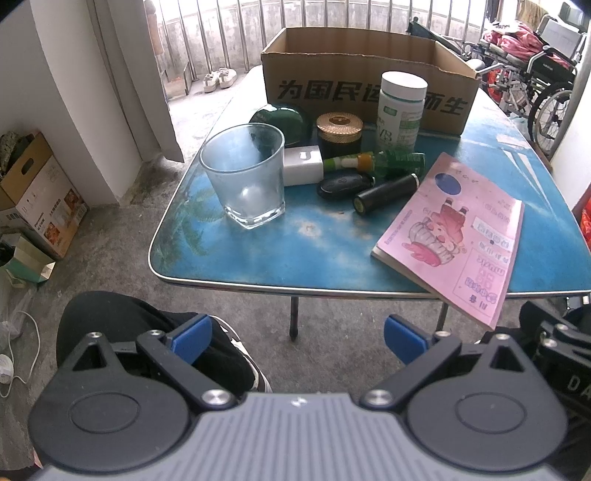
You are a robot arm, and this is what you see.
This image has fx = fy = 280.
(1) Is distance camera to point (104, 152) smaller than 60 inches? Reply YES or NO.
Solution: YES
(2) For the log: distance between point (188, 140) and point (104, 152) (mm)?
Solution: 483
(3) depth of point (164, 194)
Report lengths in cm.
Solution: 102.5
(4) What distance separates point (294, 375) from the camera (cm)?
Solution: 63.5
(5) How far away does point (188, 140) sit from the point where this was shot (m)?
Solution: 1.243
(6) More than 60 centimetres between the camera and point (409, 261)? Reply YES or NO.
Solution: NO
